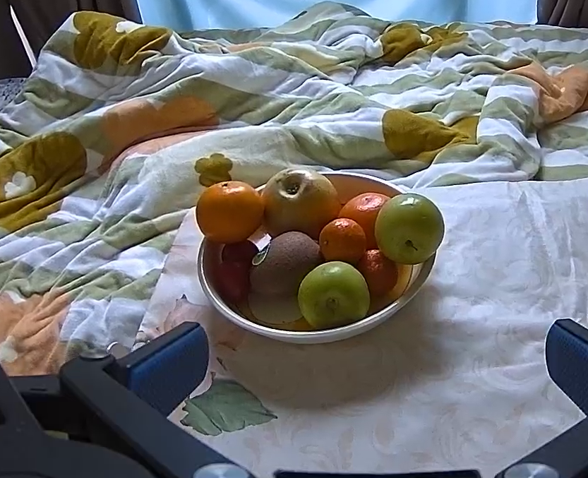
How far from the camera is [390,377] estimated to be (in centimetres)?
36.2

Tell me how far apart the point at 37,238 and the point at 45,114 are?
13.76 inches

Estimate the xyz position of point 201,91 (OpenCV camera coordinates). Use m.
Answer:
(-0.186, -0.284, 0.993)

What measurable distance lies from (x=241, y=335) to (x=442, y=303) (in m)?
0.16

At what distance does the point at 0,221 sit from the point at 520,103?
0.98 metres

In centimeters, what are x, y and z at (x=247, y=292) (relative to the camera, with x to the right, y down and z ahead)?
(-3.8, 4.3, 42.4)

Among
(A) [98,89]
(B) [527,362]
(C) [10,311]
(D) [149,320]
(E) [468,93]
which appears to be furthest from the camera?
(A) [98,89]

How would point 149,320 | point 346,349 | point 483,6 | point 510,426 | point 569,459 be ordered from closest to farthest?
point 569,459 < point 510,426 < point 346,349 < point 149,320 < point 483,6

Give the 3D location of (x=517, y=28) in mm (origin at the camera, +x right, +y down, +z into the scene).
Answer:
(579, -556, 1219)

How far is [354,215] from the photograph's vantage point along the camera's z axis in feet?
1.40

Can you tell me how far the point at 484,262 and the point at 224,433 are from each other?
0.831 feet

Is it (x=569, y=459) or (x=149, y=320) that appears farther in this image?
(x=149, y=320)

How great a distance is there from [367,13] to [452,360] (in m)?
1.42

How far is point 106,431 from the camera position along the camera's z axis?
0.08m

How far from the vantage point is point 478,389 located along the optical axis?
0.34 m

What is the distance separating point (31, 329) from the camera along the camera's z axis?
712 mm

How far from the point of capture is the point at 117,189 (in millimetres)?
902

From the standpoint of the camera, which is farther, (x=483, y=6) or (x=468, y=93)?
(x=483, y=6)

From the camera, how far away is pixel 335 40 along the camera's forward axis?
1218mm

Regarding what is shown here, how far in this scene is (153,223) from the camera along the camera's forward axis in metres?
0.83

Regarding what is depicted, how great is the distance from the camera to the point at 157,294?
1.492ft

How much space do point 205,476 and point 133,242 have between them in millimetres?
793

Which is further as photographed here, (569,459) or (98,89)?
(98,89)
